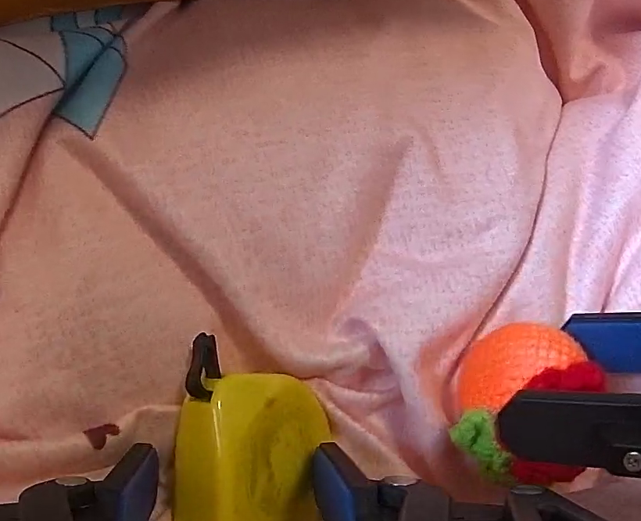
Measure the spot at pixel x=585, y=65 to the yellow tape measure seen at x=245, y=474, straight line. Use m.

0.241 m

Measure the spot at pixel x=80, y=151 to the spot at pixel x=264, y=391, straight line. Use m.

0.079 m

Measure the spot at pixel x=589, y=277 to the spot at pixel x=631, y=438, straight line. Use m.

0.092 m

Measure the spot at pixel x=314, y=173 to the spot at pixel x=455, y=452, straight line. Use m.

0.091 m

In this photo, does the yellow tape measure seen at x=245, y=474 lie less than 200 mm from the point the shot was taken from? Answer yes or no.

yes

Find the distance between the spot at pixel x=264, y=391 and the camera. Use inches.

5.6 in

